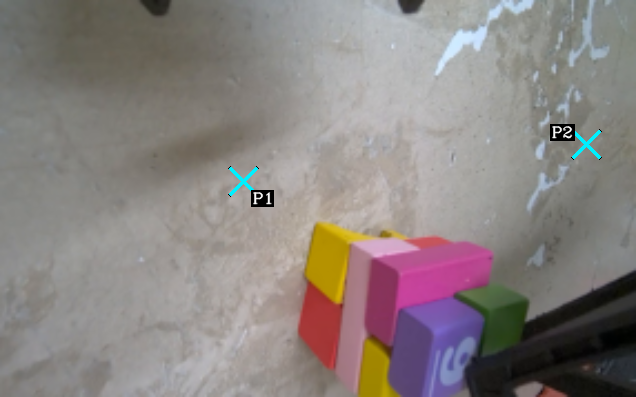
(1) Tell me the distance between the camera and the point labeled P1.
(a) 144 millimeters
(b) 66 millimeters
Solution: a
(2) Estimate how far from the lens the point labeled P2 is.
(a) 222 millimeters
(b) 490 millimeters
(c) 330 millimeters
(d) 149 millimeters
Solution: c
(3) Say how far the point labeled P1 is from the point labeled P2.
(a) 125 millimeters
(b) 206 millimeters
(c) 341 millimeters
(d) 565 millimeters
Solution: c
